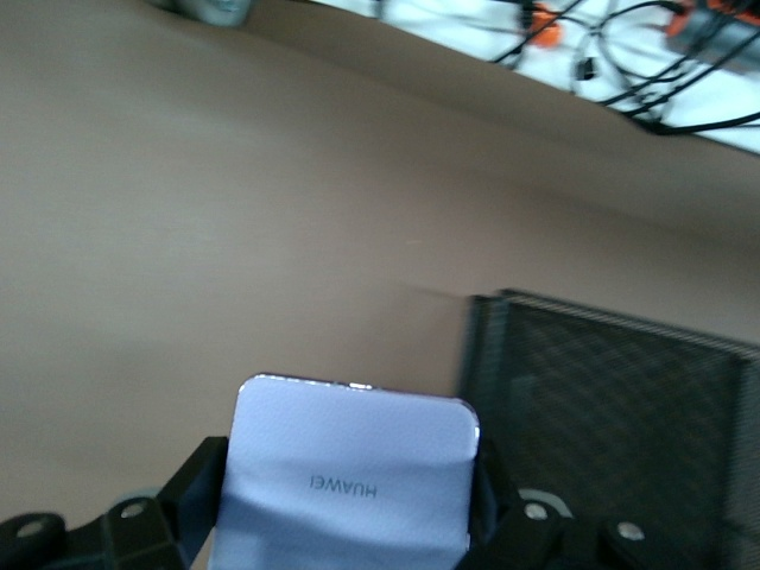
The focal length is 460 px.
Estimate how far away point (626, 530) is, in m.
0.099
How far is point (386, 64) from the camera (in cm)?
37.2
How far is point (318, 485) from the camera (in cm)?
13.4
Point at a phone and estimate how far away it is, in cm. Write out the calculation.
Position in the image: (349, 475)
Endpoints: (226, 470), (470, 494)
Apparent span = √((470 − 226)² + (494 − 470)²) = 245 px
Actual span ≈ 7.2 cm
Distance from the camera = focal length × actual span ÷ apparent span = 460 × 7.2 ÷ 245 = 13.5 cm
